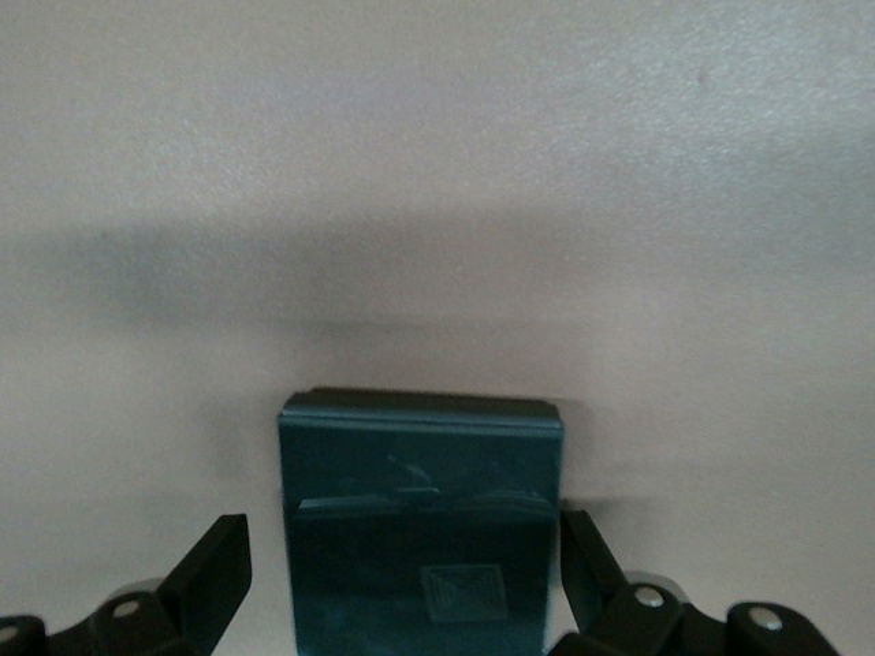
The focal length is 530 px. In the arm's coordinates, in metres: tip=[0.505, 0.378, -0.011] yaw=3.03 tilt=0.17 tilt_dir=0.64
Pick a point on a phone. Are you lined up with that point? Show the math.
Phone: at (421, 525)
Going straight down, the gripper lands at: (406, 522)
Error right in the image ~ 0.010 m
Error up in the image ~ 0.020 m
Image right, in the arm's axes = (cos(yaw), sin(yaw)) = (cos(3.03), sin(3.03)) = (-0.994, 0.111)
Image up, in the arm's axes = (-sin(yaw), cos(yaw)) = (-0.111, -0.994)
Move = error right * image right + error up * image up = 0.010 * (-0.994, 0.111) + 0.020 * (-0.111, -0.994) = (-0.012, -0.019) m
New position = tip + move = (0.505, 0.378) + (-0.012, -0.019) = (0.493, 0.359) m
Distance to move = sqrt((-0.012)**2 + (-0.019)**2) = 0.022 m
Lined up (within 0.02 m)? 0.022 >= 0.02, so no
